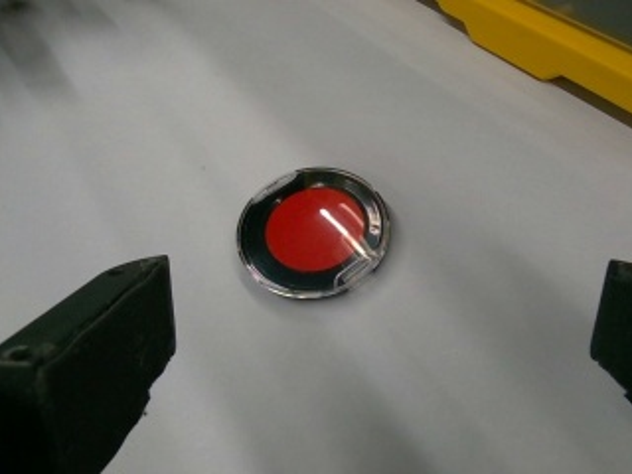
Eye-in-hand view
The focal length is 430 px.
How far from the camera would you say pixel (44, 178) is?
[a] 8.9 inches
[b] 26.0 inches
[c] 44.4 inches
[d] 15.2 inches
[a]
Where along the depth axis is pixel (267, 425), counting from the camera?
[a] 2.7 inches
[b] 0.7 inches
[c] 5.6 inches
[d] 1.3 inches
[c]
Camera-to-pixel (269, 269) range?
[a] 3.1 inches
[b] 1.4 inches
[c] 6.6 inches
[c]
